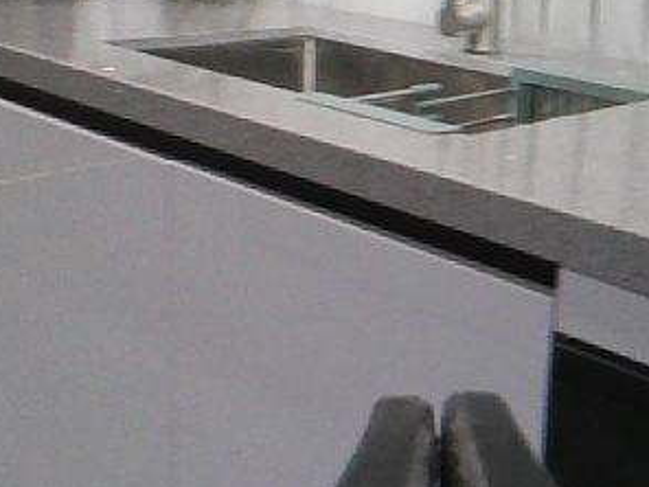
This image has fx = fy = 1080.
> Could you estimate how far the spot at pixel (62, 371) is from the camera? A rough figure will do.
Around 1302 mm.
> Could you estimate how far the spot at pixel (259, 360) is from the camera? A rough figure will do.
Around 1014 mm.
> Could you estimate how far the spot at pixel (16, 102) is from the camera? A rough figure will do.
Around 1288 mm.
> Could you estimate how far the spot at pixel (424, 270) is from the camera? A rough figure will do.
Around 841 mm.
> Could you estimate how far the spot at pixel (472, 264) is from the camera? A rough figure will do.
Around 812 mm.
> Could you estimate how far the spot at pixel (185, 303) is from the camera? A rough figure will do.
Around 1086 mm.
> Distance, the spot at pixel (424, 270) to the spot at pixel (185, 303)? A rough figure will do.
Around 328 mm.
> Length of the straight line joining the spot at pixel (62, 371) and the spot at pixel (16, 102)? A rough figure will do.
Around 322 mm.
